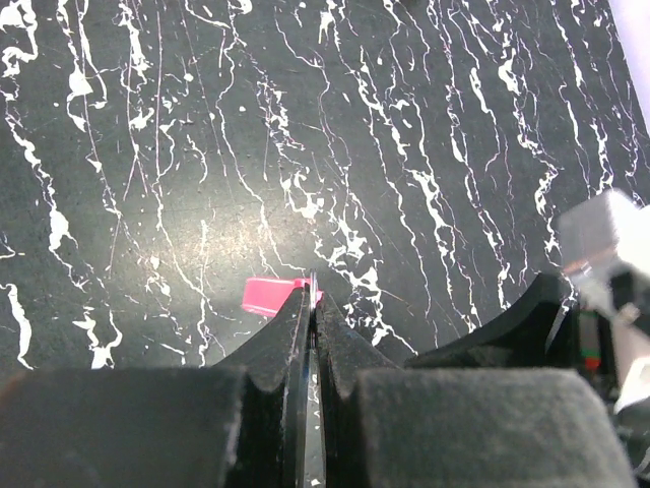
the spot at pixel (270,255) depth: 33 centimeters.
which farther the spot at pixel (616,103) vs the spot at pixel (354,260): The spot at pixel (616,103).
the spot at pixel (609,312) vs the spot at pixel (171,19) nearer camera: The spot at pixel (609,312).
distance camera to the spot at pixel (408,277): 38 centimeters.
